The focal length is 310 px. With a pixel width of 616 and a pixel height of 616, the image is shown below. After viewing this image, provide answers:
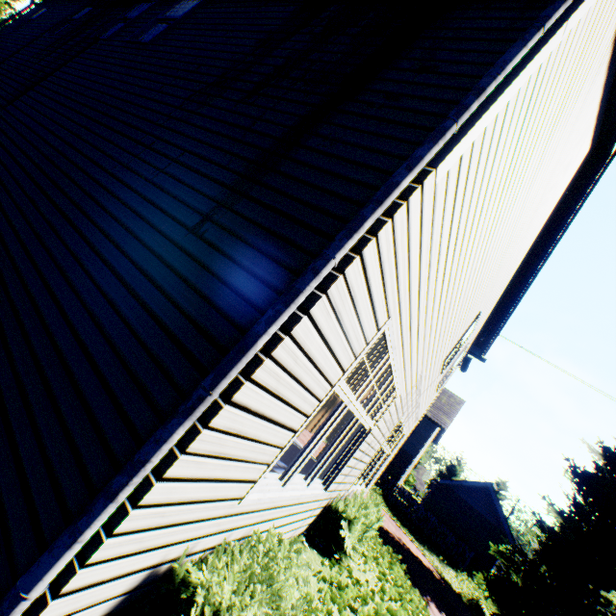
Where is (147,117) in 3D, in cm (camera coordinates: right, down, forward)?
(-203, -241, 391)

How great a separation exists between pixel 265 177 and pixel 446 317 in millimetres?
3693

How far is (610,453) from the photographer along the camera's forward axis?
57.5 ft

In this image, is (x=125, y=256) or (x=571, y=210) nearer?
(x=125, y=256)

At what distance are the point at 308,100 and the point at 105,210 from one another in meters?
2.29

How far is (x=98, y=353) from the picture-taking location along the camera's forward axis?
2154 millimetres

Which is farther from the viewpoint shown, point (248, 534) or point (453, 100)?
point (248, 534)

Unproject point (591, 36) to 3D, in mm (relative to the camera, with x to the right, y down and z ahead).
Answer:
(2849, -2733, 3096)

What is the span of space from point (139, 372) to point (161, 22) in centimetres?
739

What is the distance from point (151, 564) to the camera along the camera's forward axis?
1.98 m

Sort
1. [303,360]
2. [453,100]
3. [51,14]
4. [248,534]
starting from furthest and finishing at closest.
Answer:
[51,14], [248,534], [453,100], [303,360]

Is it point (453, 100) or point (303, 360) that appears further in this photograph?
point (453, 100)

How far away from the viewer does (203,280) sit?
7.23 ft

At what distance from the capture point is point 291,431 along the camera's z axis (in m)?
2.57

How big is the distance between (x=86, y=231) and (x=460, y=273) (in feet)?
14.4

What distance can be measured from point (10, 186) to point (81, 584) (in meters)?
4.89

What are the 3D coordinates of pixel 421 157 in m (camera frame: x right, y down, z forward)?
(0.73, -0.98, 2.00)

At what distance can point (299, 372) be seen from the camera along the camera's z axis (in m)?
2.13

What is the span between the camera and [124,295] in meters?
2.37

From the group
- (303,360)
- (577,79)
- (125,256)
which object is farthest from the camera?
(577,79)

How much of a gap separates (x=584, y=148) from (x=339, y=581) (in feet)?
31.4

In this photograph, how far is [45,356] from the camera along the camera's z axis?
230 cm

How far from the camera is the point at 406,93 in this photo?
8.47 ft
